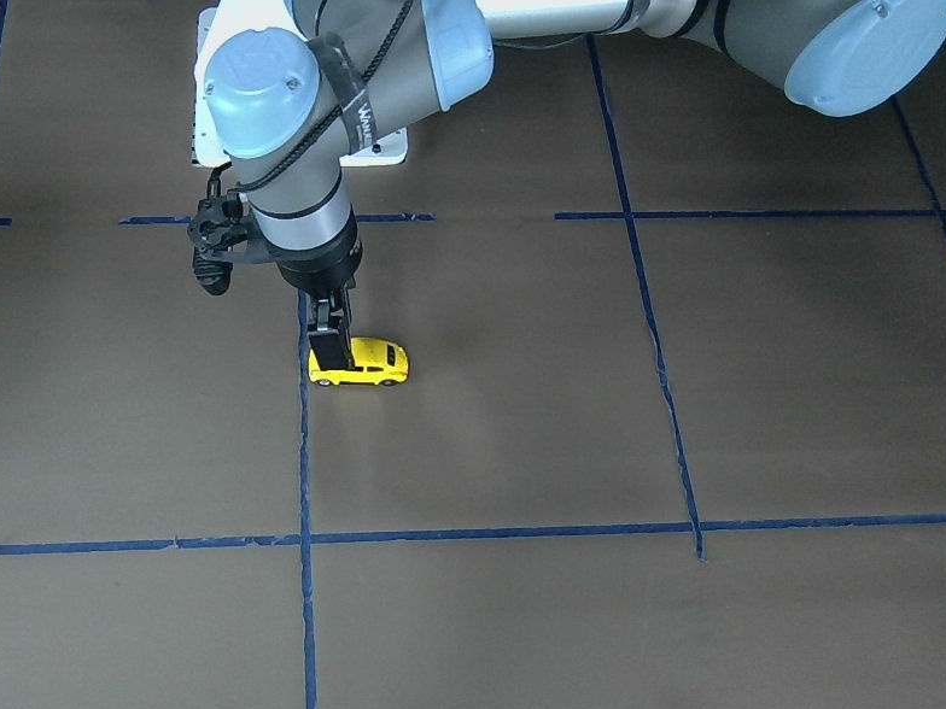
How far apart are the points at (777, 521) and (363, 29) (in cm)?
63.8
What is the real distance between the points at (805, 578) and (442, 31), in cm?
64.1
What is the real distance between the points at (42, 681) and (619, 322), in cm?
71.7
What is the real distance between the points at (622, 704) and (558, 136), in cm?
69.6
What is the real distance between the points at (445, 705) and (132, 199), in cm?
68.0
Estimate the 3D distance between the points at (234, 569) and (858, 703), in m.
0.608
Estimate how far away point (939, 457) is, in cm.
90.2
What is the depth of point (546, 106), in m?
1.081
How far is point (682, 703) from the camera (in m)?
0.782
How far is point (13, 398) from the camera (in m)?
0.882
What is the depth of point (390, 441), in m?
0.882
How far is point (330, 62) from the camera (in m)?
0.547
